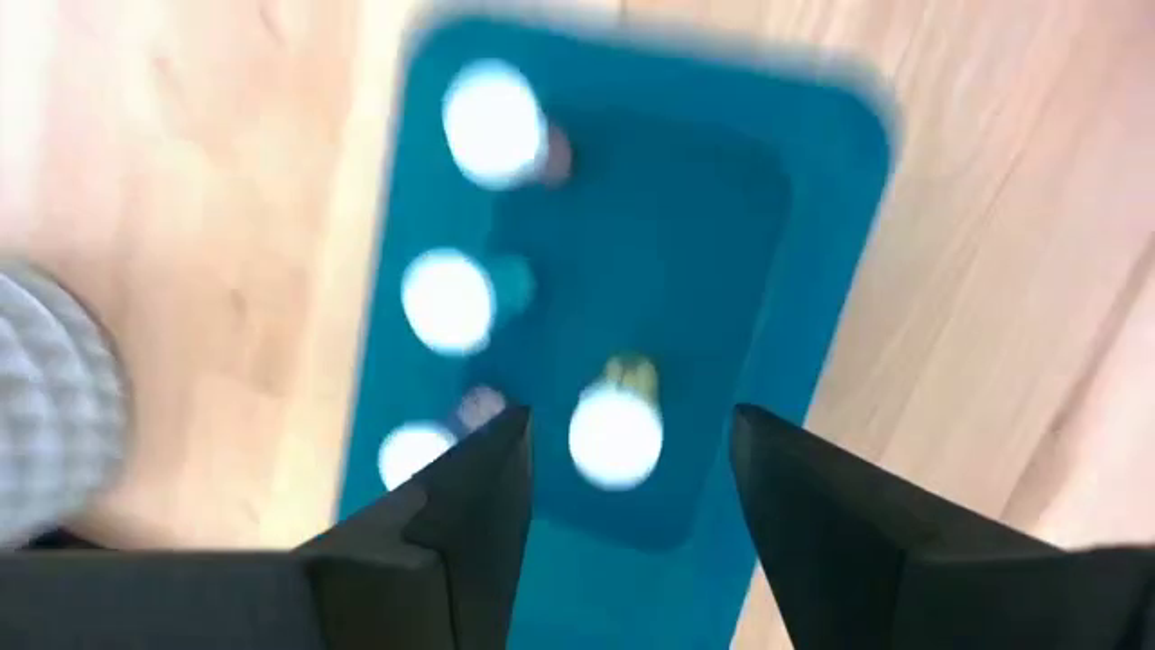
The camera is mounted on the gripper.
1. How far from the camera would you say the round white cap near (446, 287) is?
16.5 cm.
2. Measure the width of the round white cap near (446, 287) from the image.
2.6 cm.
